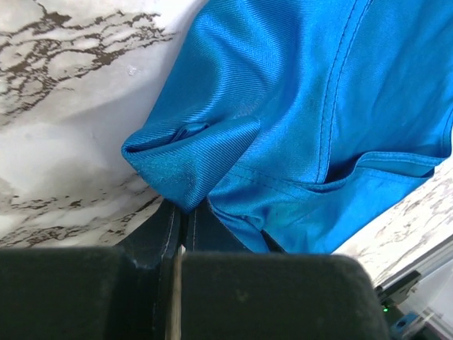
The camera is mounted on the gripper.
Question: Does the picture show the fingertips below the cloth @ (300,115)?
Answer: yes

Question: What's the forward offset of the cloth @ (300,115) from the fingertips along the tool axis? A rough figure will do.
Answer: 36 mm

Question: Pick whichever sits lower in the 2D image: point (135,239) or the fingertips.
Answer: point (135,239)

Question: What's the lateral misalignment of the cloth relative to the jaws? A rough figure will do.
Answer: 57 mm right

